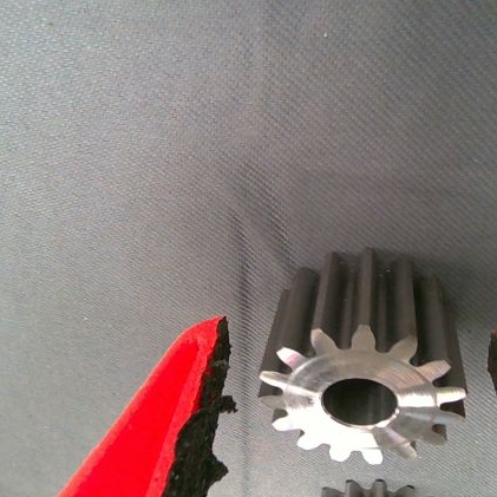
Estimate the larger gear at (363,370)'s real width, not how big it looks in the image. No need to be exact.
Answer:
Probably around 0.04 metres.
In this picture, how far from the camera is the larger gear at (363,370)? No need to be exact.
Answer:
I'd estimate 0.08 metres.
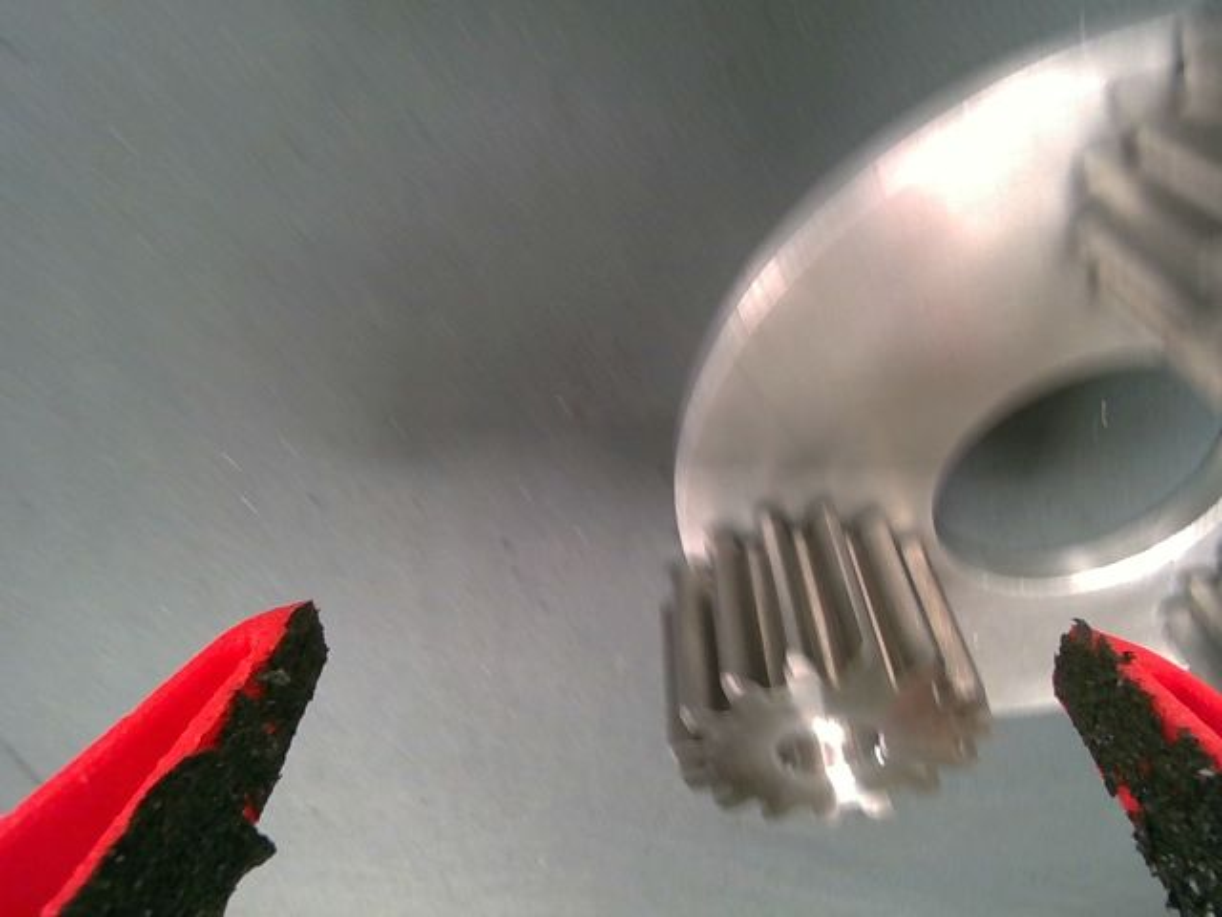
Estimate the smaller gear at (825,682)'s real width, not how big it looks in the image. No need to be exact.
Answer:
Probably around 0.04 metres.
In this picture, how far from the camera is the smaller gear at (825,682)? No need to be exact.
Answer:
I'd estimate 0.10 metres.
